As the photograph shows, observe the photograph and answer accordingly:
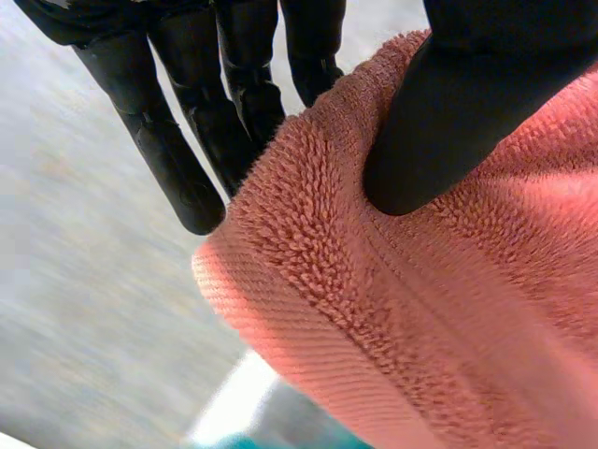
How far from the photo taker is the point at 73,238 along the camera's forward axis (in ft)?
1.695

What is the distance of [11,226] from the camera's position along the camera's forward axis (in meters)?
0.490

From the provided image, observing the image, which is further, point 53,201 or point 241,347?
point 241,347

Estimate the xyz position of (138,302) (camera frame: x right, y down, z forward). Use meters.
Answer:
(-0.243, 0.113, 0.550)

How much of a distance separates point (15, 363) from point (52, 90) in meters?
0.378

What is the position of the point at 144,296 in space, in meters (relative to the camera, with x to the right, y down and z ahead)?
(-0.235, 0.105, 0.553)

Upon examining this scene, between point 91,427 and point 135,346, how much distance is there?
5.06 inches

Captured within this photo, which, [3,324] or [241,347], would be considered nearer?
[3,324]

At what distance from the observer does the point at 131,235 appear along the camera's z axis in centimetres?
54.4

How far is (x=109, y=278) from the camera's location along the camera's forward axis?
0.535m

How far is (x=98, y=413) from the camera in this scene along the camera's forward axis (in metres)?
0.534

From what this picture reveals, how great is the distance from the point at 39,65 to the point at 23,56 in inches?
0.77

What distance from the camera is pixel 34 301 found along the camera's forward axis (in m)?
0.502

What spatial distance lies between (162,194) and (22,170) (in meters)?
0.180

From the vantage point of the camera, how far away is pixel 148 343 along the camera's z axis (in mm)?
556

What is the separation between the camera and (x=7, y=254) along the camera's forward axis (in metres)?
0.489

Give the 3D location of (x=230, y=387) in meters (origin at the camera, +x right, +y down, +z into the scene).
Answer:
(-0.112, 0.257, 0.586)

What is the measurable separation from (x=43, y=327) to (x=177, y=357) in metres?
0.190

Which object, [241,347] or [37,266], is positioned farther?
[241,347]

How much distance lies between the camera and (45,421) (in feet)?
1.674

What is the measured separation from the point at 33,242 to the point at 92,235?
0.238 feet
